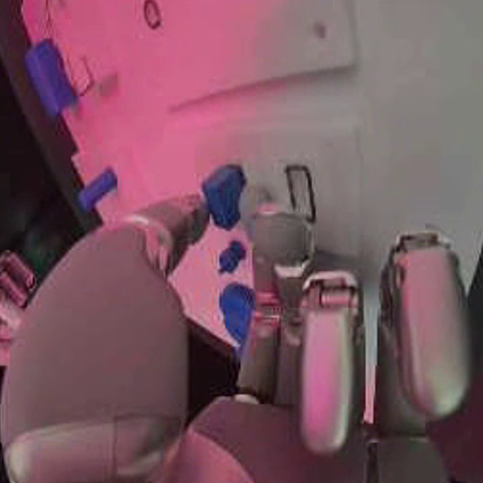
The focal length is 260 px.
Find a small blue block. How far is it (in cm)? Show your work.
Position in the image: (224, 195)
Edge pixels: (204, 197), (241, 197)
Span in the image = 241 - 204 = 37 px
Actual span ≈ 1.9 cm
Depth = focal length · actual span / span in the image = 260 · 1.9 / 37 = 13.4 cm
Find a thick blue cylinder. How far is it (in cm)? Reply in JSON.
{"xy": [49, 77], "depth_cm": 18.8}
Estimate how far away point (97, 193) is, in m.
0.22
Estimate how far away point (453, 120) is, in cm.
6.4
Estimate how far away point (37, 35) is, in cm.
20.8
